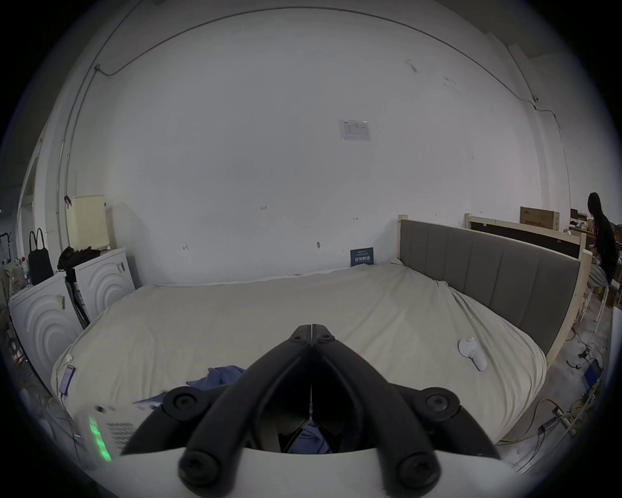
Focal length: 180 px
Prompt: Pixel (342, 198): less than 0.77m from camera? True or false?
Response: false

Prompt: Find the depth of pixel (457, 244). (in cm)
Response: 66.2

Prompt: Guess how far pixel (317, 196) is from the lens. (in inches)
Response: 47.0

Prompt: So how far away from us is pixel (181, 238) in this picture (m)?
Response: 1.152

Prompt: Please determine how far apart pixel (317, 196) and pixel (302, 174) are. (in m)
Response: 0.183

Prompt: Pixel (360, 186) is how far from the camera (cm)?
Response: 120.5

